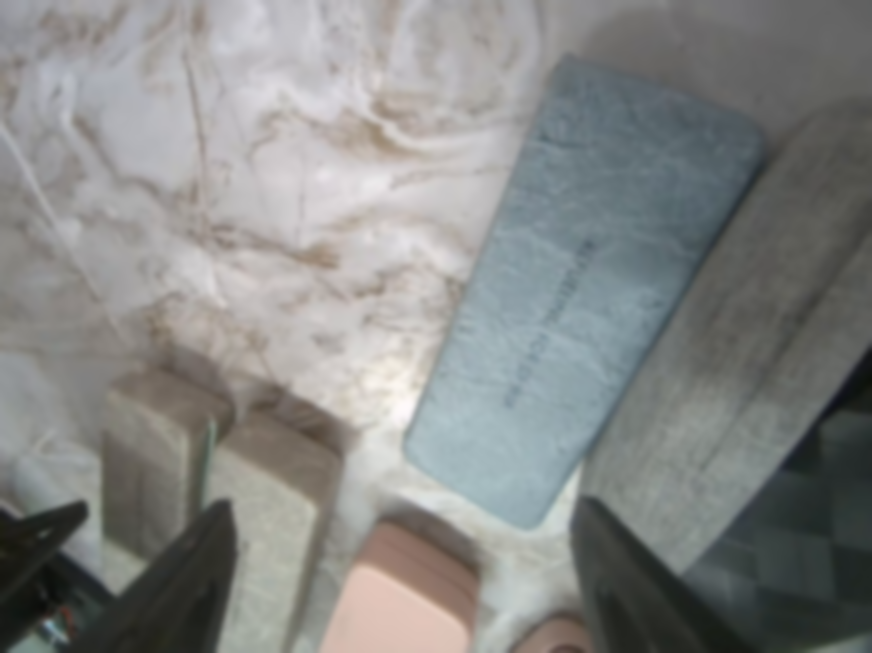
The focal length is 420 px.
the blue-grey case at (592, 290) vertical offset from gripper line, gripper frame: up 24 millimeters
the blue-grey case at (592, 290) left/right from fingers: right 62 millimeters
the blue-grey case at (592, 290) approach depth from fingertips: 63 millimeters
